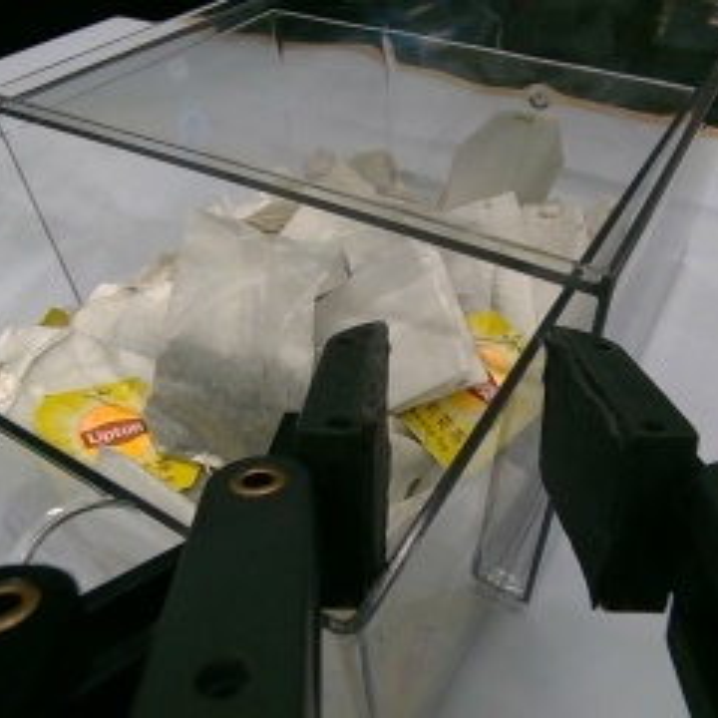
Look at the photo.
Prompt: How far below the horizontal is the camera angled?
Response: 44°

